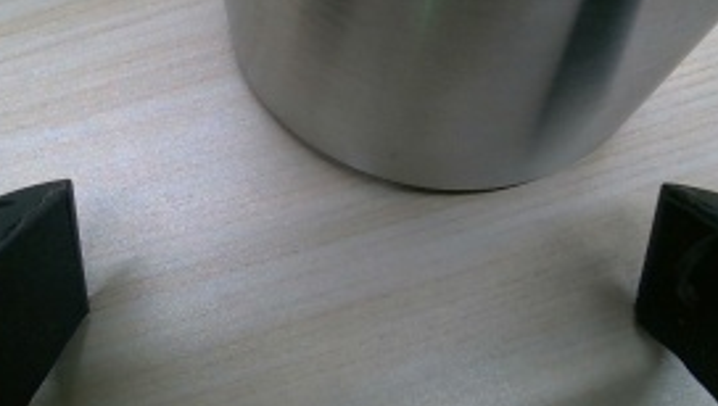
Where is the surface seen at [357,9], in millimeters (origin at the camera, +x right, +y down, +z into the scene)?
(0, -25, 73)

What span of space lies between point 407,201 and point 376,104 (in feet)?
0.085

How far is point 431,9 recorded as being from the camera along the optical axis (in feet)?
0.228

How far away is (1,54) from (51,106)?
20 millimetres

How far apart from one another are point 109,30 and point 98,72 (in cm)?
1.2

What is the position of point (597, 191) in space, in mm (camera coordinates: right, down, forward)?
(45, -2, 113)

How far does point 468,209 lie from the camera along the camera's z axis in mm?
110

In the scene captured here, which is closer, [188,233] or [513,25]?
[513,25]

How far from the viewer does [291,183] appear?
10.9cm

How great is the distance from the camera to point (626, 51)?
7.9 cm

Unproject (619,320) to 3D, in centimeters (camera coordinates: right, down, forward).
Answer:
(4.1, 1.9, 9.6)

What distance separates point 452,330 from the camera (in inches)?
3.97

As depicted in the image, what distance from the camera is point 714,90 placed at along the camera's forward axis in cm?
12.3

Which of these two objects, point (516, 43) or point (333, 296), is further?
point (333, 296)

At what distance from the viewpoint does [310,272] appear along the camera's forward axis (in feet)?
0.338

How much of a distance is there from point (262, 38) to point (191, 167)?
32 mm

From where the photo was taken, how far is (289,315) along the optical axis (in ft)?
0.327

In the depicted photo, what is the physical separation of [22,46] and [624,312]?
128 millimetres

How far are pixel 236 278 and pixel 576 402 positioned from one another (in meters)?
0.060

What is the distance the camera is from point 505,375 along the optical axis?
3.88 inches
